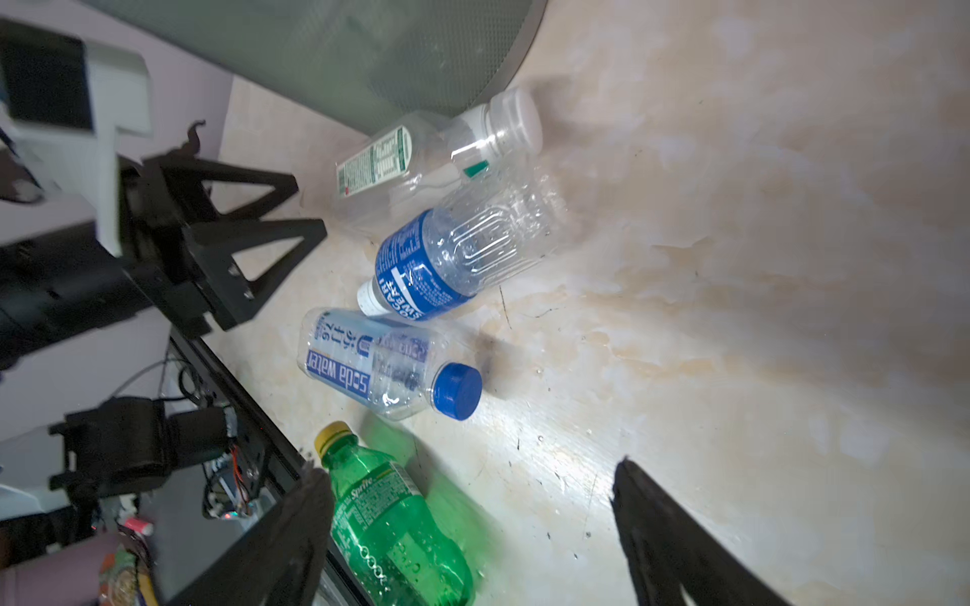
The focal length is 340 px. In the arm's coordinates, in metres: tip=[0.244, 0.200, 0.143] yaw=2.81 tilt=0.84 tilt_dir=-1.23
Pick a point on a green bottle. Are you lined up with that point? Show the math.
Green bottle: at (409, 566)
Spot straight below the gripper: (594, 407)
Gap right in the picture ~ -0.104 m
Gap up in the picture ~ -0.090 m
Picture right, in the arm's axes = (cos(yaw), sin(yaw)) = (cos(2.81), sin(2.81)) = (-0.946, 0.326)
Picture up, in the arm's axes = (-sin(yaw), cos(yaw)) = (-0.326, -0.946)
Move = gap right * picture right + gap up * picture up = -0.104 * (-0.946, 0.326) + (-0.090) * (-0.326, -0.946) = (0.128, 0.051) m
Goal = tip + move = (0.244, 0.200) + (0.128, 0.051) = (0.372, 0.251) m
Length of the move = sqrt(0.128**2 + 0.051**2) = 0.138 m
Lined up (within 0.02 m)? 0.138 >= 0.02, so no
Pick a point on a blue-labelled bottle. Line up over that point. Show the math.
Blue-labelled bottle: at (392, 364)
Spot straight below the gripper: (594, 407)
Gap right in the picture ~ -0.115 m
Gap up in the picture ~ 0.024 m
Picture right, in the arm's axes = (cos(yaw), sin(yaw)) = (cos(2.81), sin(2.81)) = (-0.946, 0.326)
Picture up, in the arm's axes = (-sin(yaw), cos(yaw)) = (-0.326, -0.946)
Move = gap right * picture right + gap up * picture up = -0.115 * (-0.946, 0.326) + 0.024 * (-0.326, -0.946) = (0.101, -0.060) m
Goal = tip + move = (0.244, 0.200) + (0.101, -0.060) = (0.345, 0.140) m
Length of the move = sqrt(0.101**2 + (-0.060)**2) = 0.117 m
Lined up before moving (within 0.02 m)? 0.117 >= 0.02, so no
